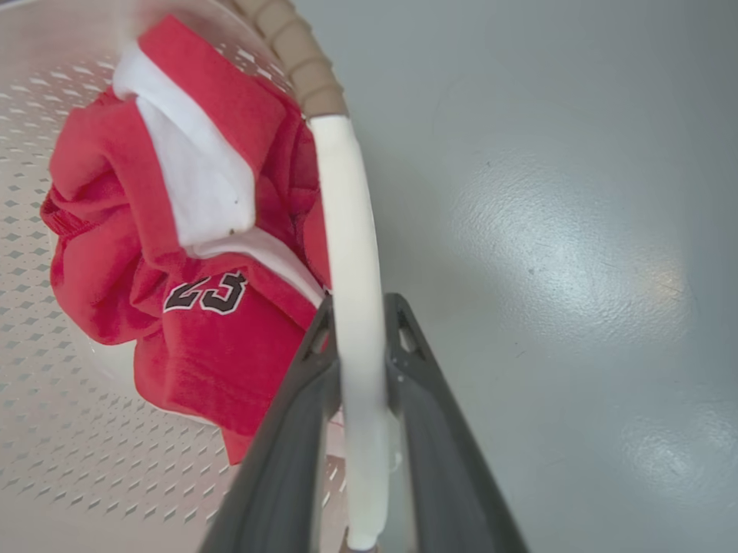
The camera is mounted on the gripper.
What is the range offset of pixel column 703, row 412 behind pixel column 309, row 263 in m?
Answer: 0.053
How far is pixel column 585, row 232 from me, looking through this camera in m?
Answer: 0.201
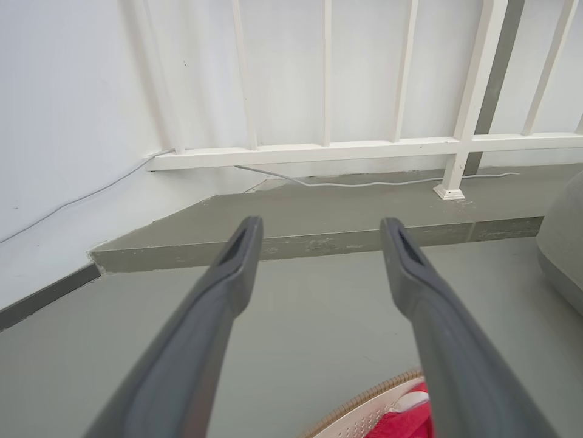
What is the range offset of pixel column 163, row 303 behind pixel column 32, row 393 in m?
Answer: 0.159
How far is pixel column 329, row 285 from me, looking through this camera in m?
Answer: 0.720
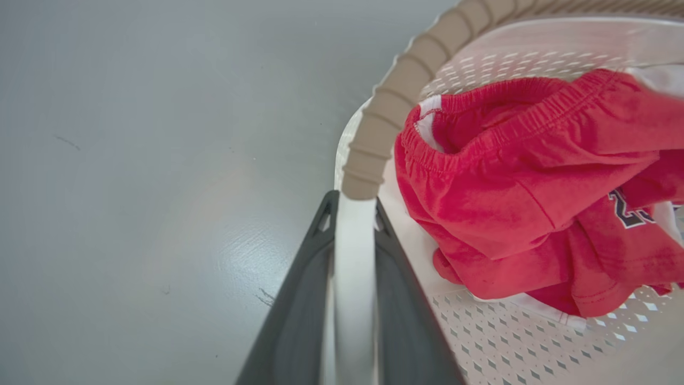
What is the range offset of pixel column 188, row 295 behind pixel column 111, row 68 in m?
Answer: 0.051
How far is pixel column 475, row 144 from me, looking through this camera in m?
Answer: 0.155
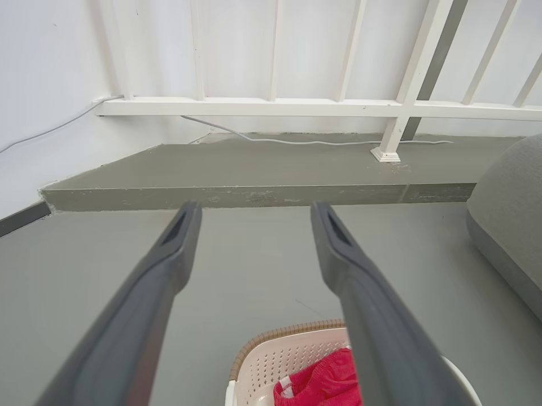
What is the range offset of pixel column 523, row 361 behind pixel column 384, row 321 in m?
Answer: 0.459
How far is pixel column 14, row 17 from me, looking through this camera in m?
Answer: 0.457
